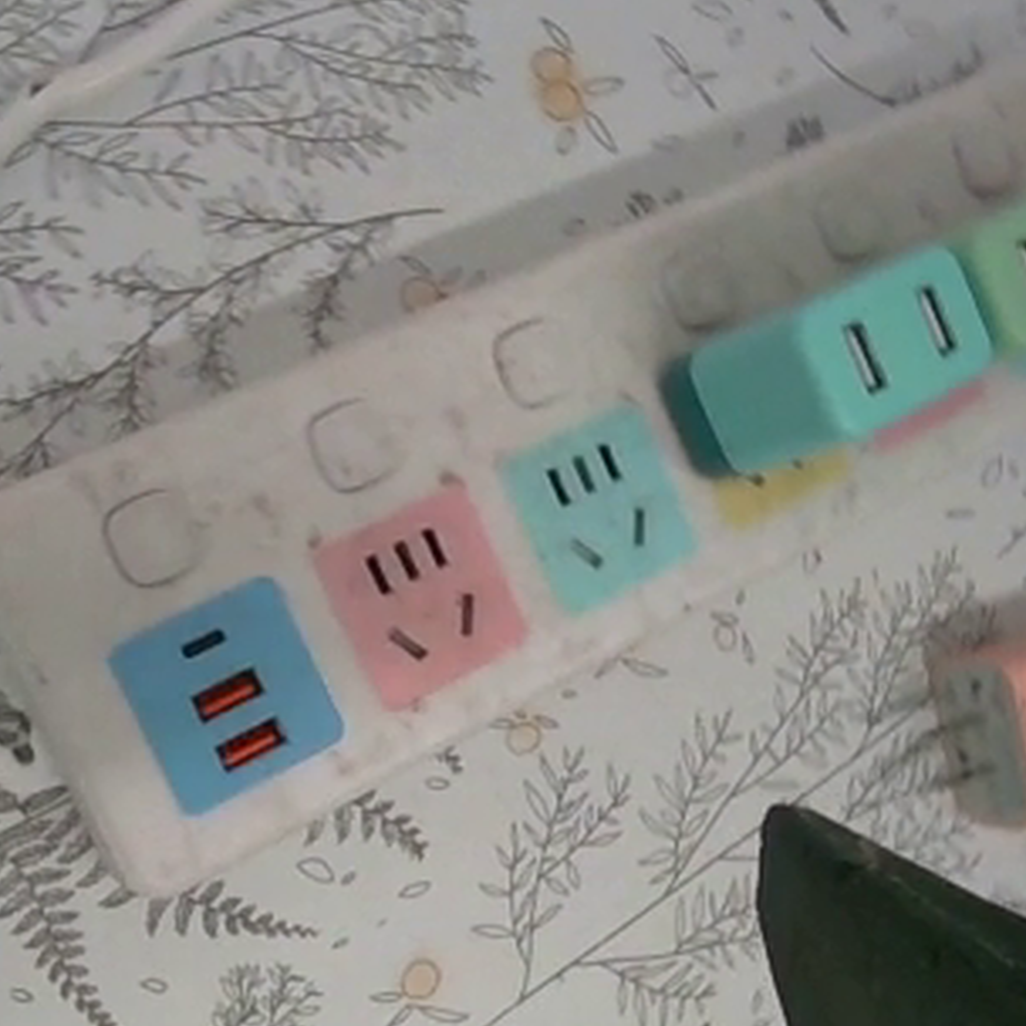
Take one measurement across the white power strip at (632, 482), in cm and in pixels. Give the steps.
Actual size ≈ 7.3 cm
Opposite edges: (540, 267), (685, 605)
Size in the image = √((685 - 540)² + (605 - 267)²) = 368 px
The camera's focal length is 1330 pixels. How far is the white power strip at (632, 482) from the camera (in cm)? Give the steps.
Depth = focal length · actual size / size in the image = 1330 · 7.3 / 368 = 26.4 cm
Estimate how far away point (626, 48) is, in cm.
30.2
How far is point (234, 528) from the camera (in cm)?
24.0
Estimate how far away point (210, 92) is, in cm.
27.2
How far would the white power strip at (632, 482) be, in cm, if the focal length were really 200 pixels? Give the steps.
Depth = focal length · actual size / size in the image = 200 · 7.3 / 368 = 4.0 cm
